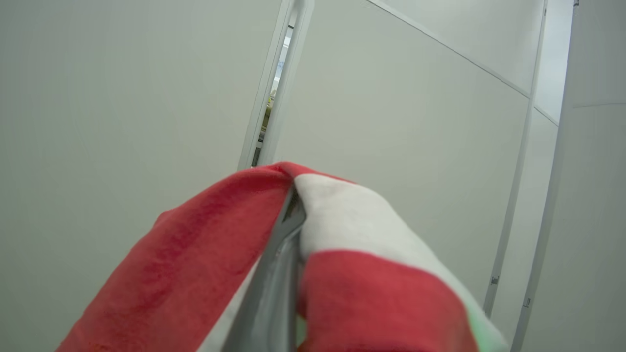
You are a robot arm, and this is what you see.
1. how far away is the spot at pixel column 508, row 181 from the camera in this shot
39.6 in
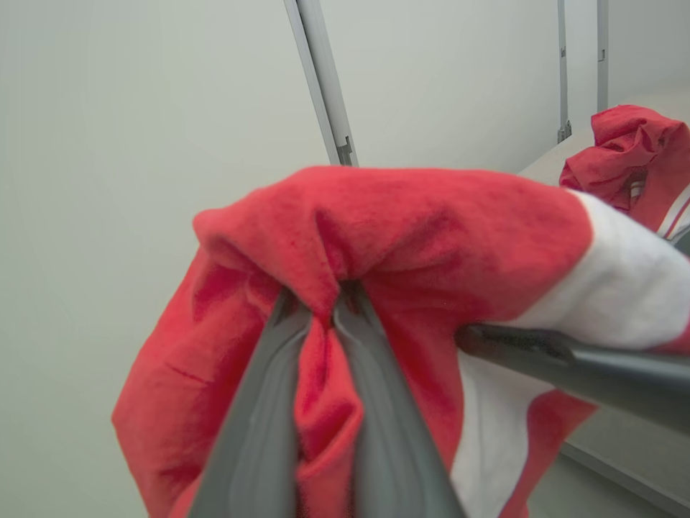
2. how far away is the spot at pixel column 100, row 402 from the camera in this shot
19.9 in
